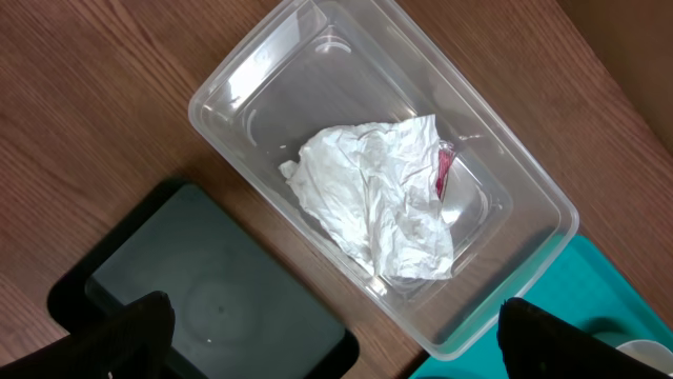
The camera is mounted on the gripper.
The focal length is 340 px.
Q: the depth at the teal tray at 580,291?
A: 16.9 in
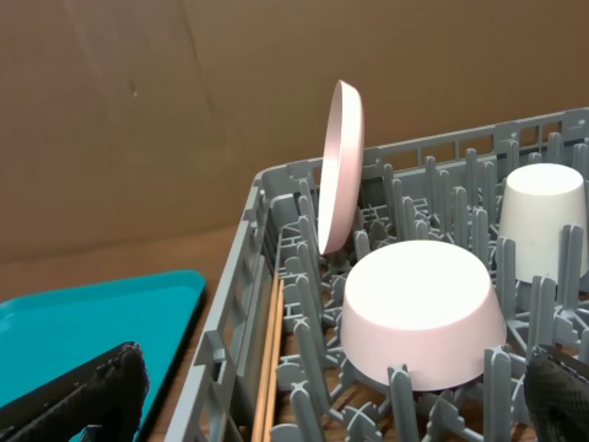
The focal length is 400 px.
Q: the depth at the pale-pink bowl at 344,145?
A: 13.4 in
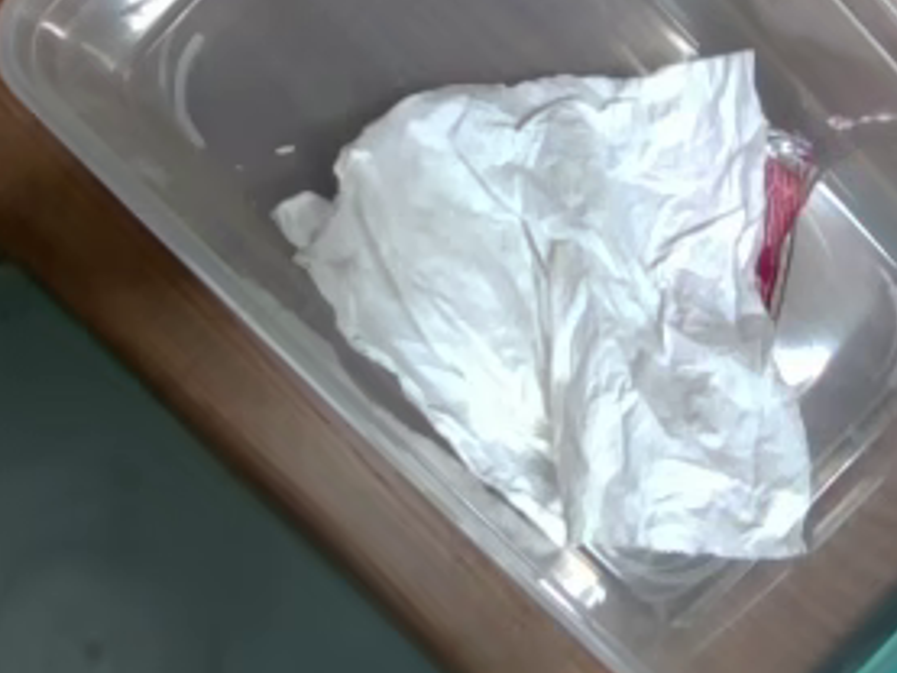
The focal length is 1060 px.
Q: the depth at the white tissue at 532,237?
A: 13.3 in
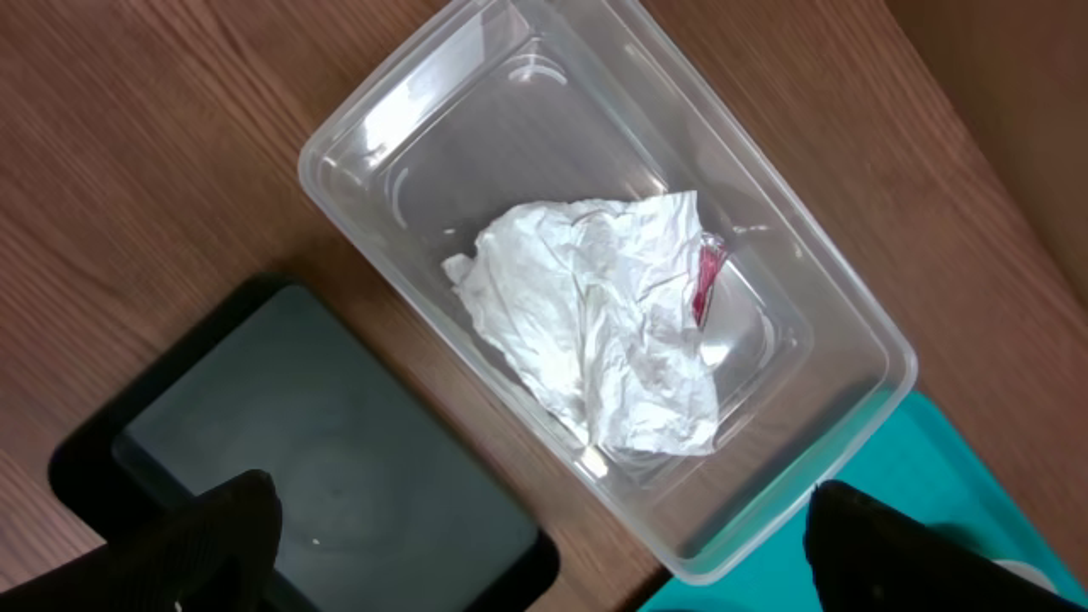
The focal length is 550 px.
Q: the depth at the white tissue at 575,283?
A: 13.3 in
